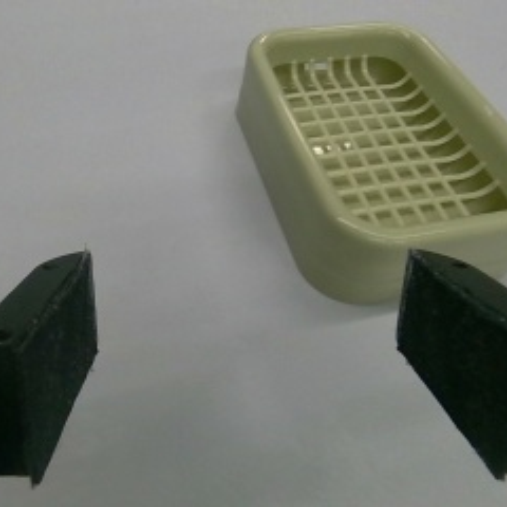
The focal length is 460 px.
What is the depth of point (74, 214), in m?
0.18
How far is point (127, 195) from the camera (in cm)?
18.5
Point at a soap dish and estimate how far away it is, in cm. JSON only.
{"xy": [398, 167], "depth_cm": 17.7}
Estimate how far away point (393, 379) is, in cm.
14.4
